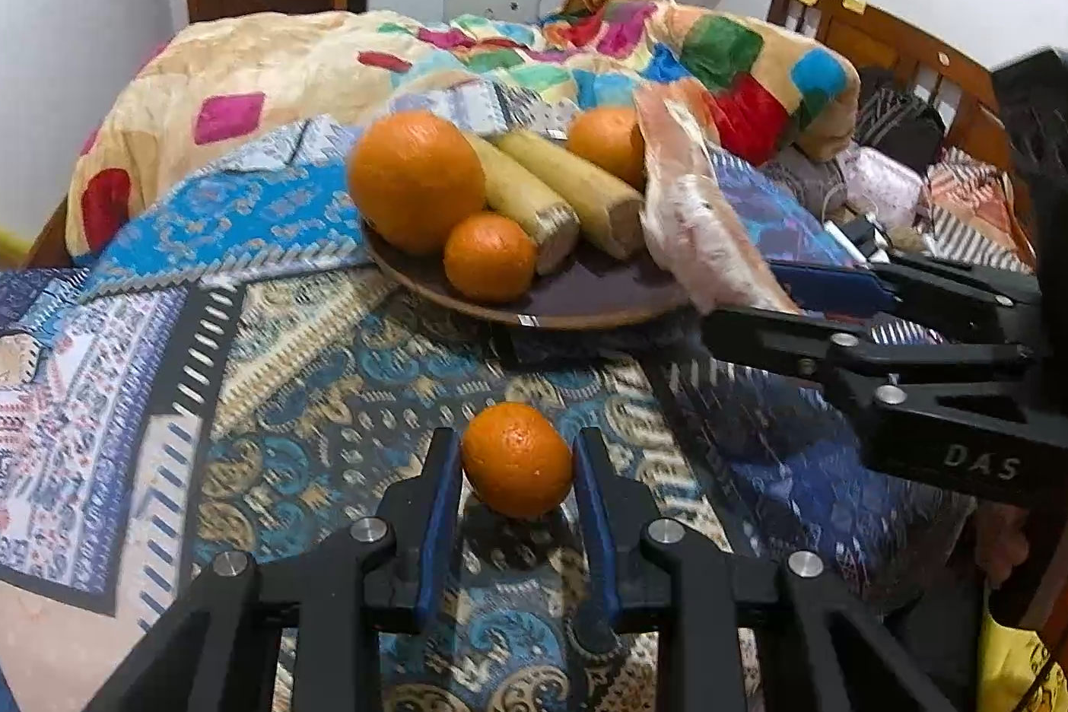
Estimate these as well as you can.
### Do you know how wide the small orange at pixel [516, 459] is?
0.026 metres.

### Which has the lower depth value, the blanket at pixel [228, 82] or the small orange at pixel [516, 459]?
The small orange.

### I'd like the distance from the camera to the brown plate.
0.211 metres.

